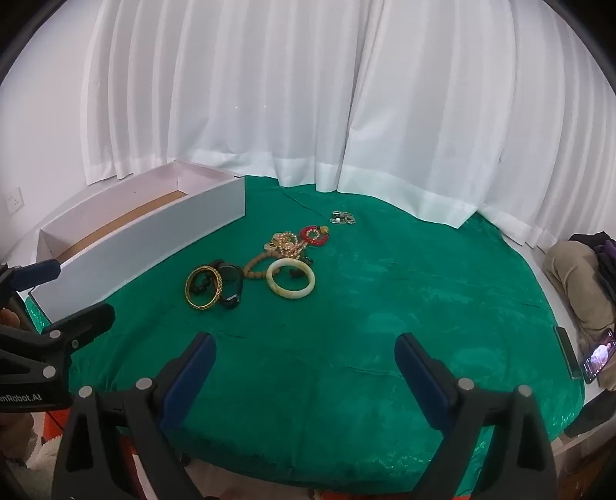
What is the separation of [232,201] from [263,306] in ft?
0.886

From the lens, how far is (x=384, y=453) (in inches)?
7.33

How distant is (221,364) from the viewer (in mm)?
256

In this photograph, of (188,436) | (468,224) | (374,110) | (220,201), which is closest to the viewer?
(188,436)

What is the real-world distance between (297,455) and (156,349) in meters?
0.217

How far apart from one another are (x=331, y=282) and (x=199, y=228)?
11.15 inches

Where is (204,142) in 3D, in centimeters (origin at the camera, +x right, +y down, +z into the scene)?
(-35.8, -43.8, 71.0)

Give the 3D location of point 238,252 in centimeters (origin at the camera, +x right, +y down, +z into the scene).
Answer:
(-12.6, -2.3, 43.7)

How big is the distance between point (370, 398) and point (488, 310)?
1.062 feet

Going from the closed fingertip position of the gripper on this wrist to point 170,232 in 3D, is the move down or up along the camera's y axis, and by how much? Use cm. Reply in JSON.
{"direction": "up", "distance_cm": 9.7}

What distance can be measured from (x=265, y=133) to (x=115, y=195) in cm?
49.5

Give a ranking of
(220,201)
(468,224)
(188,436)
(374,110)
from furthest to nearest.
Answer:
1. (468,224)
2. (374,110)
3. (220,201)
4. (188,436)

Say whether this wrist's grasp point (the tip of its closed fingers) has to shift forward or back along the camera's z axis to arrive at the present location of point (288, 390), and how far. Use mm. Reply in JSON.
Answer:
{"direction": "forward", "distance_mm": 113}

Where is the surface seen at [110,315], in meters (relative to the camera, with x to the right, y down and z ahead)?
(-0.117, 0.030, 0.105)

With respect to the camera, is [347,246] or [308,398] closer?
[308,398]

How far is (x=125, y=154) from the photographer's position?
2.400 ft

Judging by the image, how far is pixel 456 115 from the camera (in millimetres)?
450

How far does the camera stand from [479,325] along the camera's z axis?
13.12 inches

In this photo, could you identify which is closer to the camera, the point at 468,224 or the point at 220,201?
the point at 220,201

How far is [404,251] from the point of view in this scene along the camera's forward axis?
1.615 feet

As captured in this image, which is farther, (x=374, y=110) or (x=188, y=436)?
(x=374, y=110)

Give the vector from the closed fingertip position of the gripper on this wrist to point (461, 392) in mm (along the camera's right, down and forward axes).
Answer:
(53, 8, -70)

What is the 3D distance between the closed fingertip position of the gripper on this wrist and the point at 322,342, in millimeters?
184

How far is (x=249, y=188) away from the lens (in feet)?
2.214

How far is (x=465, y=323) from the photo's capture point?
33.8 centimetres

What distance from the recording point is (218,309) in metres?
0.326
